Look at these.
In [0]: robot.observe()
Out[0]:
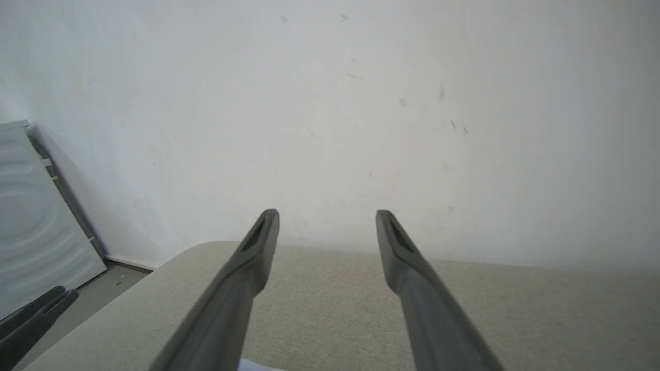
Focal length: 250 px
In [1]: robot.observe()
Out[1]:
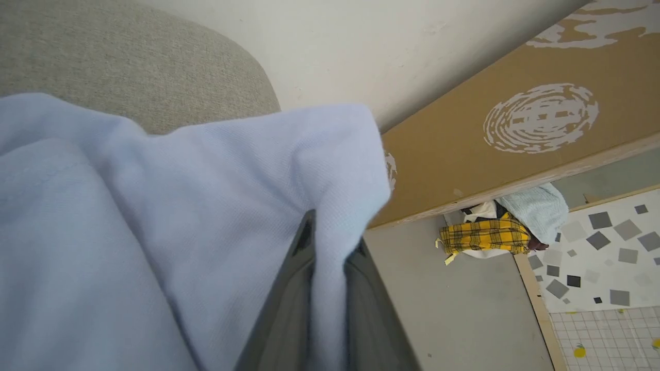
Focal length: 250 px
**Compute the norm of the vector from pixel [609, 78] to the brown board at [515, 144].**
~6.9 in

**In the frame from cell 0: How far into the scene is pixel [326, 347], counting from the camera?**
The depth is 11.9 in.

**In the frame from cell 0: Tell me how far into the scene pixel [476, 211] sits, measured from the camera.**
Maybe 19.0 in.

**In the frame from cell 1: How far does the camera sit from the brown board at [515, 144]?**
Approximately 20.3 in.

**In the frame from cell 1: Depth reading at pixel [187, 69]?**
9.3 in or so.

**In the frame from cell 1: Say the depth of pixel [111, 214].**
Pixel [111, 214] sits about 4.8 in away.

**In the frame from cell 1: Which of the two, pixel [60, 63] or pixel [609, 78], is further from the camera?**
Pixel [609, 78], I'd say.

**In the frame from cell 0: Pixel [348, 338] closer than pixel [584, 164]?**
Yes.

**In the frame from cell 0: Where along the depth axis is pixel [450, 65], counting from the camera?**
15.8 in from the camera.

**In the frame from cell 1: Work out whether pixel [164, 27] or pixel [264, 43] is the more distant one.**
Pixel [264, 43] lies farther out.

